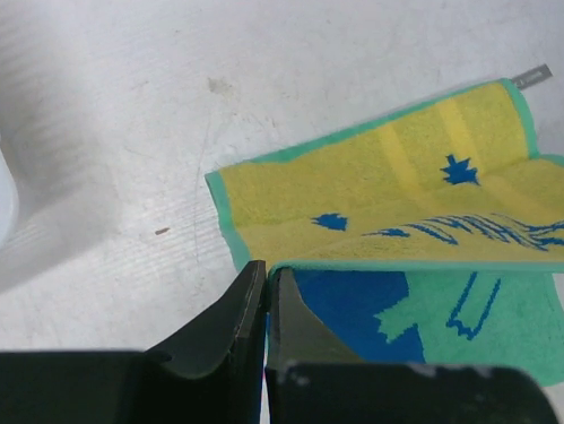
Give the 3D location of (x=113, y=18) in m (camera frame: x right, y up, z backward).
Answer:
(-0.141, 0.162, -0.375)

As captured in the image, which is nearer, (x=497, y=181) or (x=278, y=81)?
(x=497, y=181)

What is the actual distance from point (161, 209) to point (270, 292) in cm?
27.0

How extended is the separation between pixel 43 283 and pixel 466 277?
35.3cm

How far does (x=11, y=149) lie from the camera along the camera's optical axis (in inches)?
14.50

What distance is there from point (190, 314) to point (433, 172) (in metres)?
0.233

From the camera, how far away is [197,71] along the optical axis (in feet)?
1.229

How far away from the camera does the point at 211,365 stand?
0.068 meters

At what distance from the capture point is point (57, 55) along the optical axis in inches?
14.66

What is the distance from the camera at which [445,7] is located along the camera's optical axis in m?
0.381

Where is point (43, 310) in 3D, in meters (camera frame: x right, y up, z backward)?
(-0.198, -0.082, -0.365)

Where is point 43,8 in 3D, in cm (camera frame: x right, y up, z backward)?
(-20.0, 17.0, -37.4)

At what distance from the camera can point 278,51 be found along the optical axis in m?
0.377

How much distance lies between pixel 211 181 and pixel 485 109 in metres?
0.237

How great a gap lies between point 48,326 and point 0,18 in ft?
0.852

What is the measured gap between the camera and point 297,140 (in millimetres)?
374

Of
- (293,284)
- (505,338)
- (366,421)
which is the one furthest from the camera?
(505,338)

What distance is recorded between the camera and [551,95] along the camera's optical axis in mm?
379

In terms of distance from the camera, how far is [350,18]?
0.379m

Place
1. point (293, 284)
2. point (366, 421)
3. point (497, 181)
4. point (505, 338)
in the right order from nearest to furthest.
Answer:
point (366, 421) → point (293, 284) → point (497, 181) → point (505, 338)

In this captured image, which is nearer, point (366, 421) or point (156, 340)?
point (366, 421)

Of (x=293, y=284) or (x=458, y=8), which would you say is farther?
(x=458, y=8)

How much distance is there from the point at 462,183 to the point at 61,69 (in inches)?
13.61
